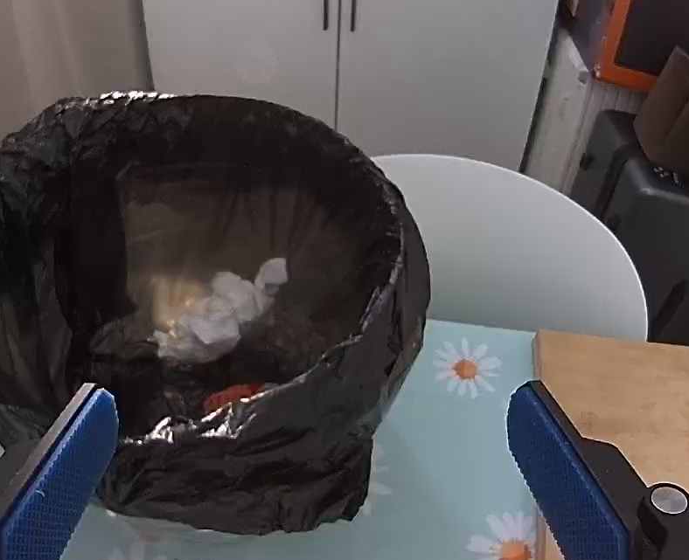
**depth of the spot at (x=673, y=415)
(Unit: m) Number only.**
0.370

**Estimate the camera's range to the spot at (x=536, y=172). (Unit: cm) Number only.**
130.9

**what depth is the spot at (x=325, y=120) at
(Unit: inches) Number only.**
53.1

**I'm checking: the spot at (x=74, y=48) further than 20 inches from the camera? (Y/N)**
Y

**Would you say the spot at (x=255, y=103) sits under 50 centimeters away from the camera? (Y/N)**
Y

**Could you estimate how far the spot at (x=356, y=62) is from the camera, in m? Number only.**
1.223

